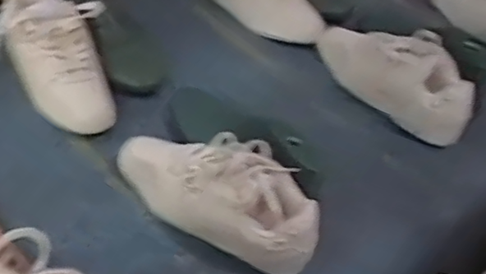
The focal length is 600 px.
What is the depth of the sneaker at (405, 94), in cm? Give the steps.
Opposite edges: (328, 28), (468, 123)
Actual span across the view ≈ 24.9 cm
Span in pixels = sqrt((468 - 328)^2 + (123 - 28)^2) = 169 px
Depth = focal length * actual span / span in pixels = 600 * 24.9 / 169 = 88.4 cm
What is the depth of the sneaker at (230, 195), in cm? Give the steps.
Opposite edges: (124, 142), (318, 241)
Actual span across the view ≈ 25.3 cm
Span in pixels = sqrt((318 - 124)^2 + (241 - 142)^2) = 218 px
Depth = focal length * actual span / span in pixels = 600 * 25.3 / 218 = 69.6 cm
